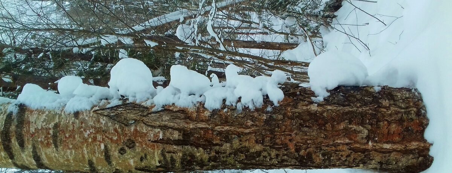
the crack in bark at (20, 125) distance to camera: 1.30 m
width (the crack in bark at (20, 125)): 0.04 m
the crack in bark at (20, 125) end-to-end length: 0.21 m
